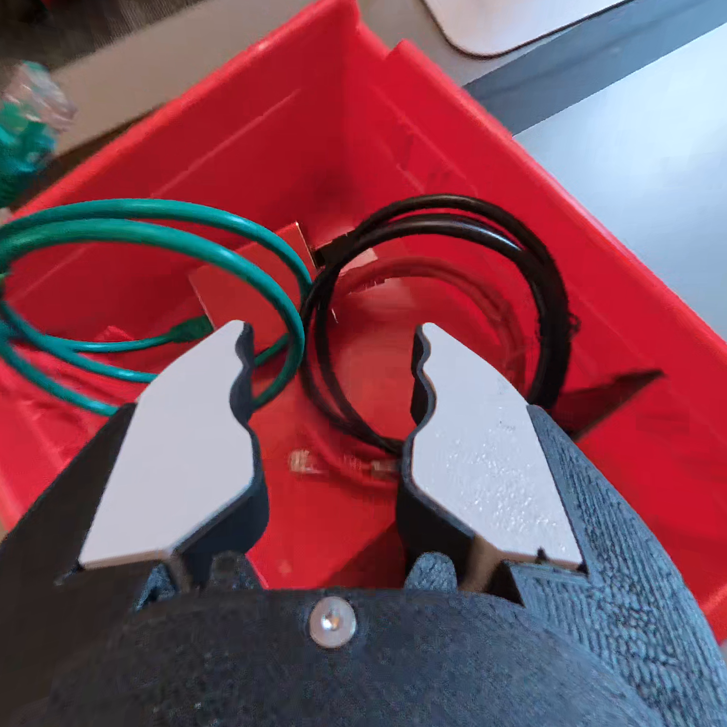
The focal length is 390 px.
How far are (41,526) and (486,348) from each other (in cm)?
21.2

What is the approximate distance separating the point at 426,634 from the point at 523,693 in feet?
0.037

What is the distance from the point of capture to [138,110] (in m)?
0.254

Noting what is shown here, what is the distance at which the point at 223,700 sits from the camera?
0.043 m

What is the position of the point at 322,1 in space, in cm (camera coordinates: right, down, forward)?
(-1.7, -14.3, 15.0)

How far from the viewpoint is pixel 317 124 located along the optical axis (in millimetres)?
192

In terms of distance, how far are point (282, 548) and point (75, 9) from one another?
166.9 centimetres

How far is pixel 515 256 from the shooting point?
0.148 m

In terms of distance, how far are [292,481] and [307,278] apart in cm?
11.8

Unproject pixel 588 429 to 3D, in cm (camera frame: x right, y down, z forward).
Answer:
(8.4, 2.4, 15.6)

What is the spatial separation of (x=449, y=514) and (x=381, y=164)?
18.7 cm

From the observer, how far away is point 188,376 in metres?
0.096

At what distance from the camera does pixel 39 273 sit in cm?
15.4

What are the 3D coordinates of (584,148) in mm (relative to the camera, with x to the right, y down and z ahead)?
(139, -137, 256)

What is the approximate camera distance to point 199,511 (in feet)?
0.216

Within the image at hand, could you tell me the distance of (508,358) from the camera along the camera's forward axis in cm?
19.3

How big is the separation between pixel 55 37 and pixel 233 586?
168.6 centimetres

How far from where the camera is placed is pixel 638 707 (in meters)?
0.047
